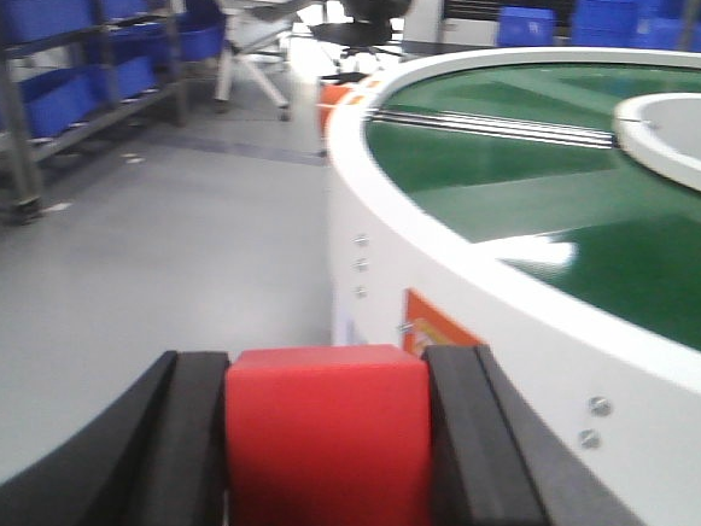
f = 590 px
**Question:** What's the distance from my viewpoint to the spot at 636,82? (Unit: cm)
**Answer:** It's about 154.0 cm away.

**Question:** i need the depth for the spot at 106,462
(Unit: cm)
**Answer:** The camera is 8.0 cm from the spot at 106,462.

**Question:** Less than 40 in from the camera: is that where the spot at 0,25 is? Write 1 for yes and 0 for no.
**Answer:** 0

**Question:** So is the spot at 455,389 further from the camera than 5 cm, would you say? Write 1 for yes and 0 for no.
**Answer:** 1

